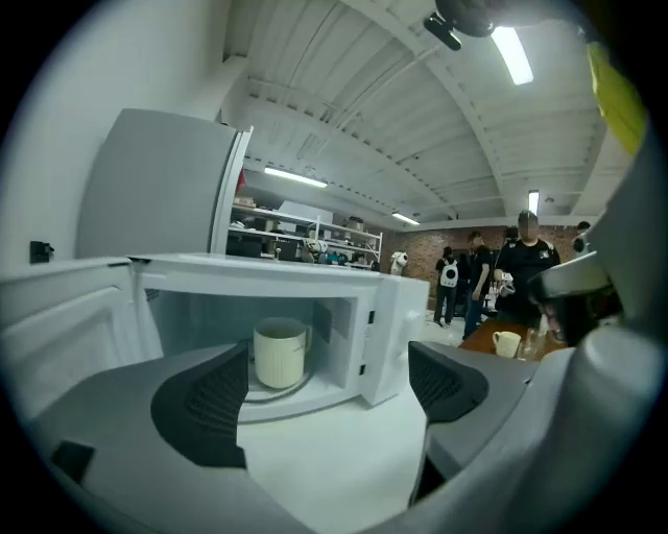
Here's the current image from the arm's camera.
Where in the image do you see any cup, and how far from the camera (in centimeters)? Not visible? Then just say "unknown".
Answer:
column 278, row 353, 21.6 cm
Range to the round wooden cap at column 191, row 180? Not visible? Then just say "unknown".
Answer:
unknown
